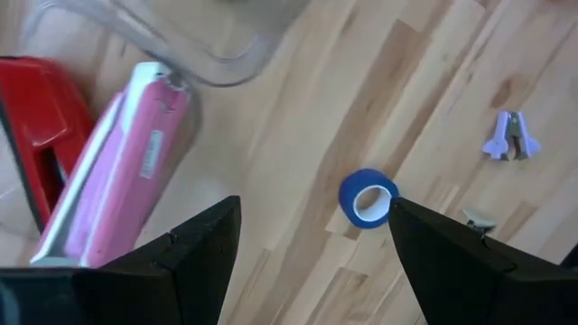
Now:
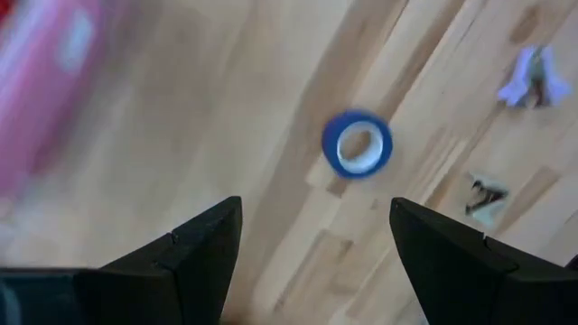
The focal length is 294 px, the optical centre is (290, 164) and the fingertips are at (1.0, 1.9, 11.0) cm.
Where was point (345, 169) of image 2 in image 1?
[359, 218]
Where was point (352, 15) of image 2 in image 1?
[362, 94]
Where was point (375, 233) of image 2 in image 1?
[385, 264]
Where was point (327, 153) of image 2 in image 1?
[343, 205]
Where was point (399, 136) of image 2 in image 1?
[403, 186]
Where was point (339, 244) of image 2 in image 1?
[354, 278]
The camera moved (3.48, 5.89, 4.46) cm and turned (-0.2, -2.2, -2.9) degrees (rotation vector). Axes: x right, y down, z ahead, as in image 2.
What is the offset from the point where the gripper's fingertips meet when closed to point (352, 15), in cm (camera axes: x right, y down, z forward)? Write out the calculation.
In image 1: (362, 94)
Lens distortion: small
With the camera's turn undone = (362, 94) rotated by (0.2, 2.2, 2.9) degrees = (378, 96)
Disparity in y = 96 - 15 = 81 px
Pixels from centre = 96 - 164 = -68 px
Depth = (focal length * move down - pixels from centre * move ahead) / disparity = (294 * 5.89 - (-68) * 4.46) / 81 = (1731.66 - (-303.28)) / 81 = 2034.94 / 81 = 25.1 cm
Right of the camera: about 5.3 cm
Down from the camera: about -12.9 cm
Offset = (right, down, depth) - fingertips = (5.3, -12.9, 25.1) - (1.0, 1.9, 11.0) = (4.3, -14.8, 14.1) cm
Between the fingers? no
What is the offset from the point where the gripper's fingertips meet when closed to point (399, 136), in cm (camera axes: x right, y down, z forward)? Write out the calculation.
In image 1: (403, 186)
Lens distortion: small
With the camera's turn undone = (403, 186) rotated by (0.2, 2.2, 2.9) degrees = (415, 191)
Disparity in y = 191 - 136 = 55 px
Pixels from centre = 191 - 164 = 27 px
Depth = (focal length * move down - pixels from centre * move ahead) / disparity = (294 * 5.89 - 27 * 4.46) / 55 = (1731.66 - 120.42) / 55 = 1611.24 / 55 = 29.3 cm
Right of the camera = (x - centre x) * depth / focal length = (399 - 290) * 29.3 / 294 = 10.9 cm
Down from the camera = (y - centre y) * depth / focal length = (136 - 164) * 29.3 / 294 = -2.8 cm
Offset = (right, down, depth) - fingertips = (10.9, -2.8, 29.3) - (1.0, 1.9, 11.0) = (9.9, -4.7, 18.3) cm
Between the fingers? no
